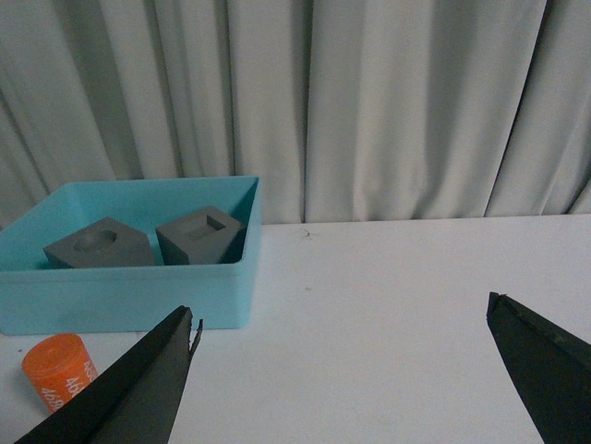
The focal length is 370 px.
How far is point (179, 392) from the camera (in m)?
0.091
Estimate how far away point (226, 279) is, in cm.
39.5
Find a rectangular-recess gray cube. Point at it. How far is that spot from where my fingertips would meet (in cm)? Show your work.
Where the fingertips would meet: at (324, 309), depth ≈ 10.0 cm
Rectangular-recess gray cube: at (199, 238), depth ≈ 47.2 cm
Ahead = object depth − fingertip depth = 47.2 − 10.0 = 37.2 cm
Right of the fingertips ≈ -13.1 cm
Down from the fingertips ≈ -0.7 cm
Total distance = √(ahead² + right² + down²) = √(37.2² + (-13.1)² + (-0.7)²) = 39.4 cm
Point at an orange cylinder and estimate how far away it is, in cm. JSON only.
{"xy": [58, 365], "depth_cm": 30.6}
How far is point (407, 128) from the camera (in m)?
0.556
